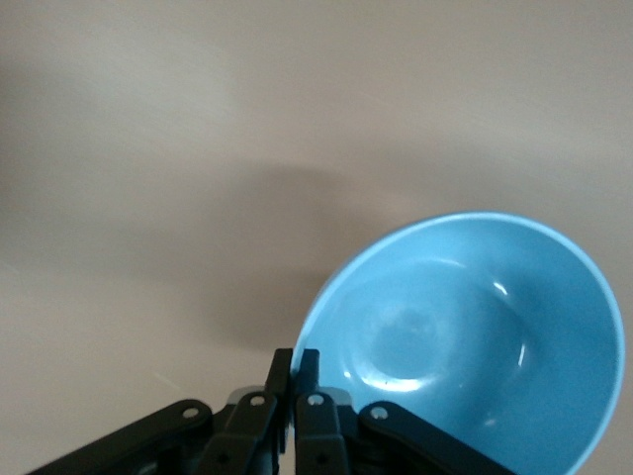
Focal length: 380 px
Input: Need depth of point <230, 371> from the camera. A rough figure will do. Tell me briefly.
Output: 28 cm or so.
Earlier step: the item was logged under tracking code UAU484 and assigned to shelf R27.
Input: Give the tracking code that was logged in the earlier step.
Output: UAU484
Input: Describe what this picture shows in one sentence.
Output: A black robotic gripper is at the rim of a glossy light blue bowl above a plain, pale surface.
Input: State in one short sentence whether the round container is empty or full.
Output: It is empty.
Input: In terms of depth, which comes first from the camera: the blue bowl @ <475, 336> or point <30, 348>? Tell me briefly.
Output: Should be the blue bowl @ <475, 336>.
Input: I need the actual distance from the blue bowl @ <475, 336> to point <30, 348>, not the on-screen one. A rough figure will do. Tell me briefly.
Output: Looks like 30 cm.
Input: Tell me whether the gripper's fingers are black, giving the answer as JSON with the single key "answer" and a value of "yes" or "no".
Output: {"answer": "yes"}
